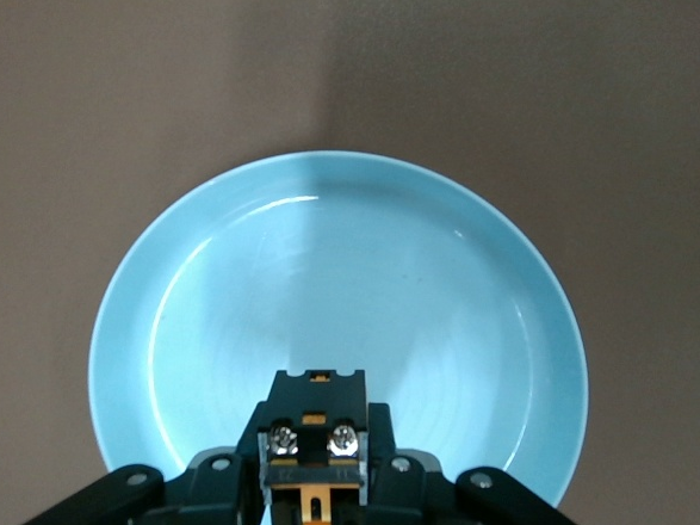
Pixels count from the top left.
Of the orange switch near <314, 419> and pixel <491, 86>, the one with the larger depth is pixel <491, 86>.
The distance from the plate near <324, 266> to the orange switch near <314, 419> is 6.7 centimetres.
The depth of the plate near <324, 266> is 17.6 centimetres.
The camera's distance to pixel <101, 494> comes out to 10.2 centimetres.
The actual distance between pixel <491, 86> and pixel <308, 209> is close to 8.0 centimetres.
